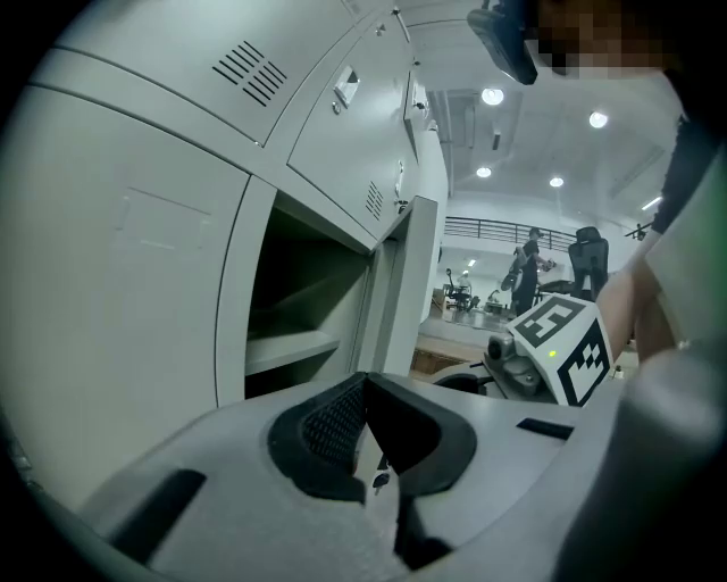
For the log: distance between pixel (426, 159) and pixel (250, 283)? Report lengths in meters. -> That's roughly 0.915 m.
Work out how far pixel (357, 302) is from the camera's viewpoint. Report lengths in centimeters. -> I'd say 39.8 cm.
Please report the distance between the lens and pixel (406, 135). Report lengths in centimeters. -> Looks like 44.7 cm.
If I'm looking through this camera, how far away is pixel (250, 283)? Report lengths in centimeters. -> Estimated at 13.8 cm.
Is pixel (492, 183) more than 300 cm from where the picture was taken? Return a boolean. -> True
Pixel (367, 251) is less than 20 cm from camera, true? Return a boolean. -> False
